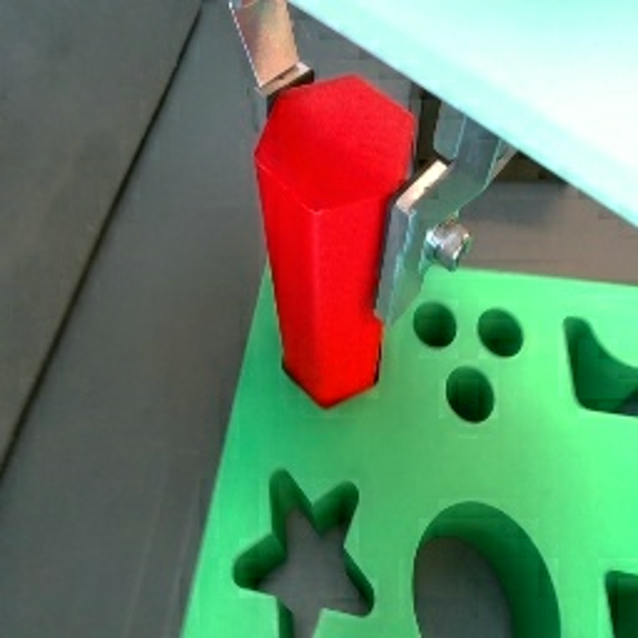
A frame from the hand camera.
The camera sees the spot at pixel (464, 604) at a depth of 183 mm.
The camera sees the spot at pixel (282, 26) at a depth of 131 mm.
The camera sees the spot at pixel (636, 317) at a depth of 190 mm.
